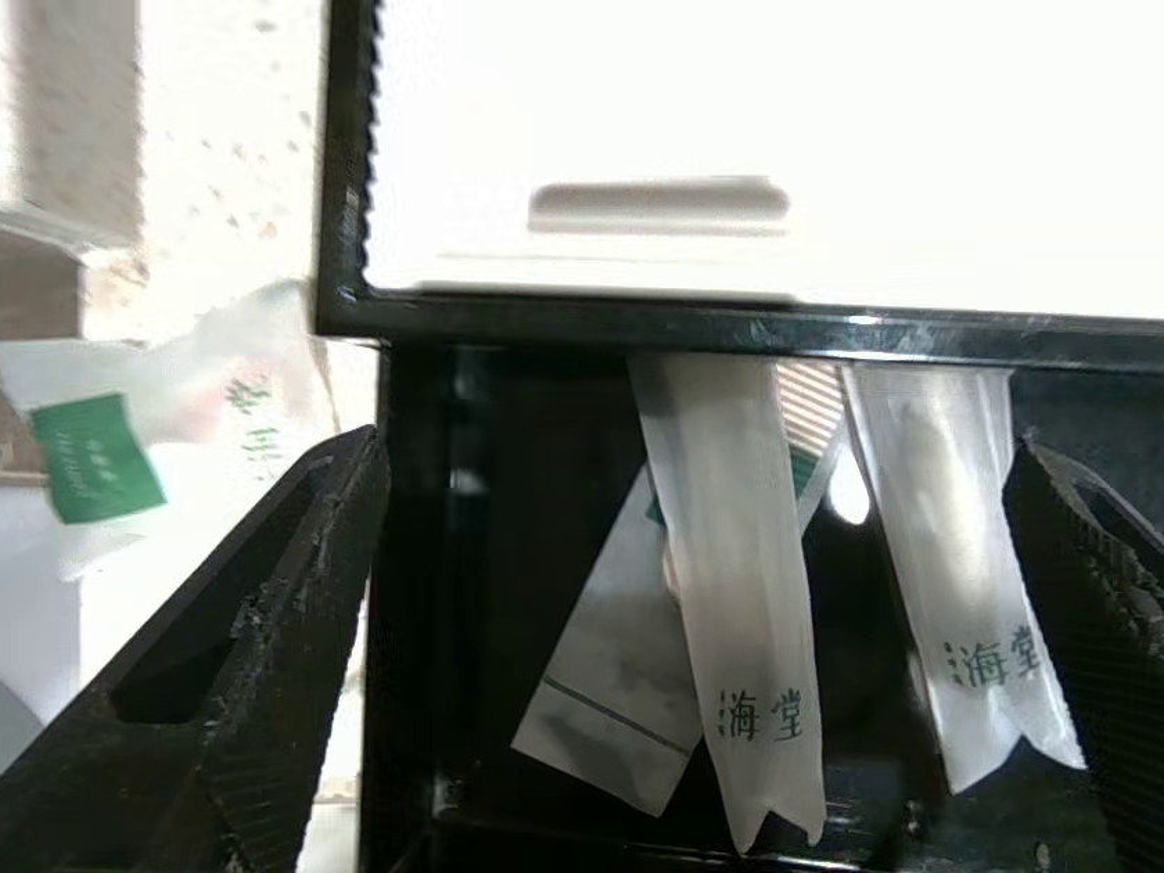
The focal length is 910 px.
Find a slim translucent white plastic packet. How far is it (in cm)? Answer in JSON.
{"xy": [706, 397], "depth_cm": 19.3}
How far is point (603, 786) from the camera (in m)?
0.21
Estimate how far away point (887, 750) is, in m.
0.21
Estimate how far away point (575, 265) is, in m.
0.16
